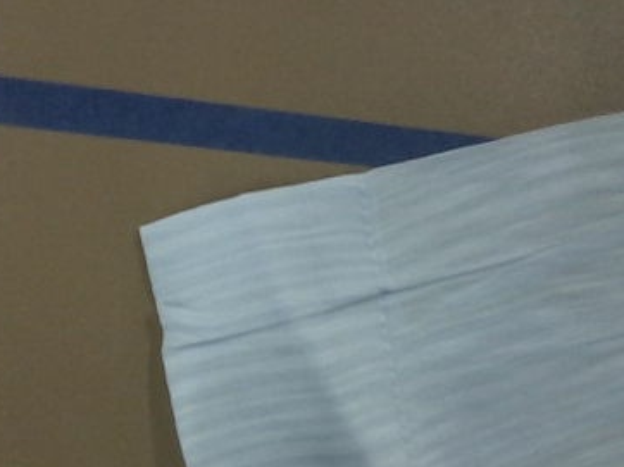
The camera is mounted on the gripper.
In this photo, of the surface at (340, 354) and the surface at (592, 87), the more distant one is the surface at (592, 87).
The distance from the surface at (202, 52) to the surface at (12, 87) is 4.0 cm.
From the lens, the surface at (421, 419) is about 16.9 cm away.
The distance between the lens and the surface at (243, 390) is 16.2 cm.
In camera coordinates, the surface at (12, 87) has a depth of 15.8 cm.
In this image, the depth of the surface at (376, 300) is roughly 17.1 cm.
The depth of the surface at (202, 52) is 16.9 cm.
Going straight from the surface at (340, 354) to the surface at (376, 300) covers 1.4 cm.
